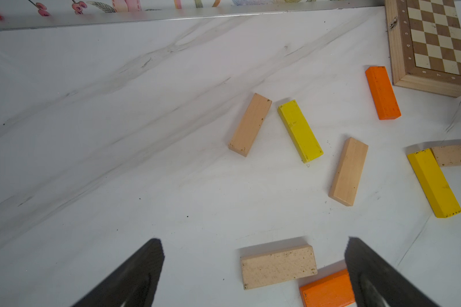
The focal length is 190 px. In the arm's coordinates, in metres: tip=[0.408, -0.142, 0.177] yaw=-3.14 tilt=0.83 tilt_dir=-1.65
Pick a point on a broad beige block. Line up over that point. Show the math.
Broad beige block: pixel (285, 265)
Spot straight below the gripper: (244, 229)
Offset right in the image ≈ 0.049 m
Offset up in the image ≈ -0.036 m
Image right, in the arm's axes = (cos(yaw), sin(yaw)) = (cos(-3.14), sin(-3.14)) = (-1.000, -0.002)
Image up, in the arm's axes = (-sin(yaw), cos(yaw)) = (0.002, -1.000)
Move = offset right × image right + offset up × image up = 0.049 × (-1.000, -0.002) + (-0.036) × (0.002, -1.000) = (-0.049, 0.036) m
New position = tip + move = (0.408, -0.142) + (-0.049, 0.036) = (0.359, -0.106) m
Distance to move = √((-0.049)² + 0.036²) = 0.061 m
Already lined up (within 0.02 m)? 0.061 ≥ 0.02, so no
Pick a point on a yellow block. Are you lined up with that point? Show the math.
Yellow block: pixel (439, 193)
Spot straight below the gripper: (244, 229)
Offset right in the image ≈ 0.272 m
Offset up in the image ≈ 0.042 m
Image right, in the arm's axes = (cos(yaw), sin(yaw)) = (cos(-3.14), sin(-3.14)) = (-1.000, -0.002)
Image up, in the arm's axes = (-sin(yaw), cos(yaw)) = (0.002, -1.000)
Move = offset right × image right + offset up × image up = 0.272 × (-1.000, -0.002) + 0.042 × (0.002, -1.000) = (-0.272, -0.043) m
New position = tip + move = (0.408, -0.142) + (-0.272, -0.043) = (0.136, -0.185) m
Distance to move = √((-0.272)² + (-0.043)²) = 0.275 m
Lined up (within 0.02 m)? 0.275 ≥ 0.02, so no
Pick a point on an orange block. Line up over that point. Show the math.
Orange block: pixel (377, 75)
Spot straight below the gripper: (244, 229)
Offset right in the image ≈ 0.219 m
Offset up in the image ≈ 0.223 m
Image right, in the arm's axes = (cos(yaw), sin(yaw)) = (cos(-3.14), sin(-3.14)) = (-1.000, -0.002)
Image up, in the arm's axes = (-sin(yaw), cos(yaw)) = (0.002, -1.000)
Move = offset right × image right + offset up × image up = 0.219 × (-1.000, -0.002) + 0.223 × (0.002, -1.000) = (-0.219, -0.223) m
New position = tip + move = (0.408, -0.142) + (-0.219, -0.223) = (0.189, -0.365) m
Distance to move = √((-0.219)² + (-0.223)²) = 0.313 m
Already lined up (within 0.02 m)? 0.313 ≥ 0.02, so no
